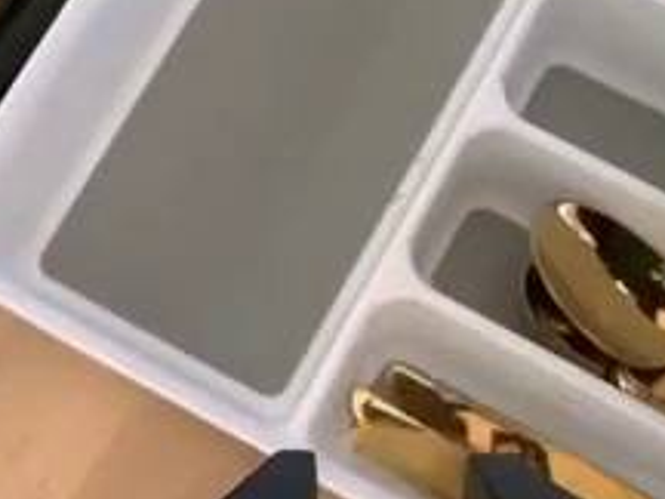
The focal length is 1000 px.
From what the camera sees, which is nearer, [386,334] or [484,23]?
[386,334]

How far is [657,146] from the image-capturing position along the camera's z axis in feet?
1.138

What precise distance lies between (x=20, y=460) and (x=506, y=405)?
0.512 feet

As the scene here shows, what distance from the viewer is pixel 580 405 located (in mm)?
293

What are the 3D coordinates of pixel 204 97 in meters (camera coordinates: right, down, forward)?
(-0.044, -0.052, 0.345)

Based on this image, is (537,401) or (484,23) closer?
(537,401)

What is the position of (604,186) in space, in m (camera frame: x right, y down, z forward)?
(0.080, -0.018, 0.304)

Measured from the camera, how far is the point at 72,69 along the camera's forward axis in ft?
1.019

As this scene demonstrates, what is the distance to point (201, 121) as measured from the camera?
342 mm

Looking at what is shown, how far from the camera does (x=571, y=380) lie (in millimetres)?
289

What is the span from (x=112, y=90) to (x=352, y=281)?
103mm

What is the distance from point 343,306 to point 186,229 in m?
0.058

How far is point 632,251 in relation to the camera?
30.7 cm

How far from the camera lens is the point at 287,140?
342mm

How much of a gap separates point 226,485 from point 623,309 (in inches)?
5.29

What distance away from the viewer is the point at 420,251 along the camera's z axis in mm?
313

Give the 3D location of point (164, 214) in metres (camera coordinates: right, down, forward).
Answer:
(-0.057, -0.011, 0.333)

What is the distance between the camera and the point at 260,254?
33.1 cm

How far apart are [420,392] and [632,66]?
13.3 centimetres

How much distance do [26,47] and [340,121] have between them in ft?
0.363
